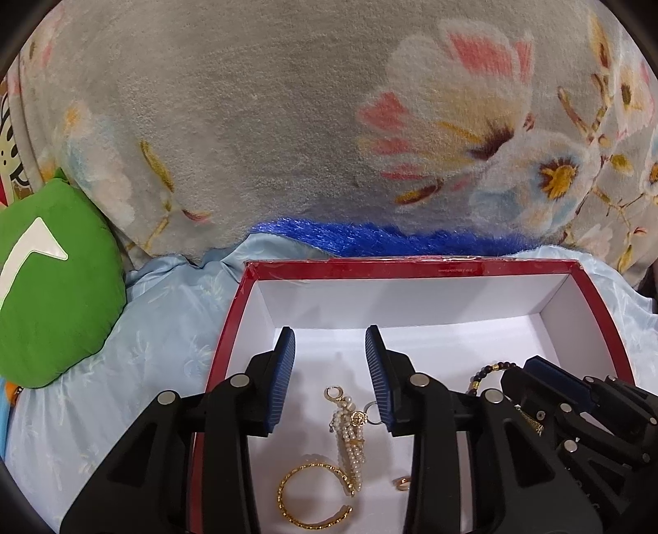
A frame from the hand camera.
The spot at (147,95) to the spot at (393,155), how far? In inches, please. Answer in a sentence.
From the spot at (147,95) to the spot at (393,155) it is 10.0 inches.
Depth ordering question: the spot at (147,95) in front of the spot at (451,175) relative to the camera?
Yes
Find the real distance, not the image one, between the spot at (493,241) and the spot at (469,240). In inches, please. Answer in a sentence.
The segment joining the spot at (493,241) and the spot at (469,240) has a length of 1.5 inches.
The spot at (493,241) is it farther from camera than the spot at (357,464)?
Yes
Check whether the spot at (469,240) lies at a greater depth than the spot at (303,96).
Yes
Less than 20 inches between the lens and the spot at (393,155)?
Yes
